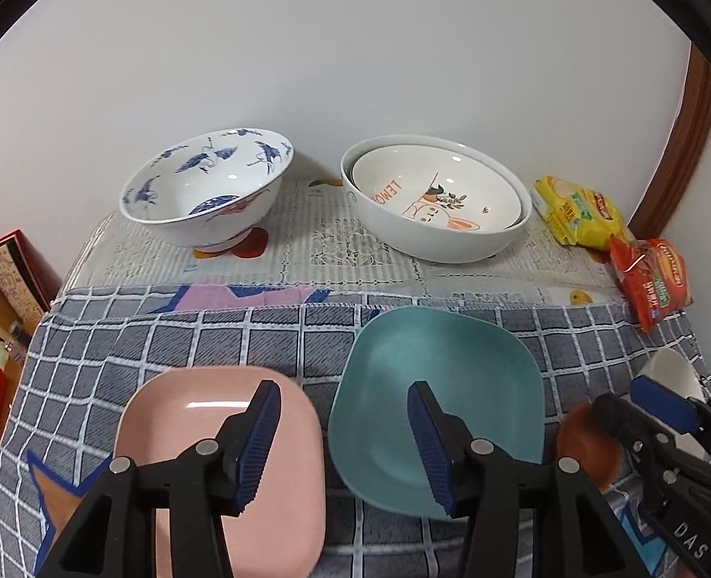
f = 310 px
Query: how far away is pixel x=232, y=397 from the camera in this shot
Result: 182 mm.
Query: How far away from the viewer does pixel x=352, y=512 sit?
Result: 147 mm.
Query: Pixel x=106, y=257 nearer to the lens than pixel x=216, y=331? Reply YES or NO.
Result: NO.
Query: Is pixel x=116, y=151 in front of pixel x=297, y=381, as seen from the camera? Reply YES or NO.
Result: NO.
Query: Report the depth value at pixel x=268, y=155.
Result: 311 mm.
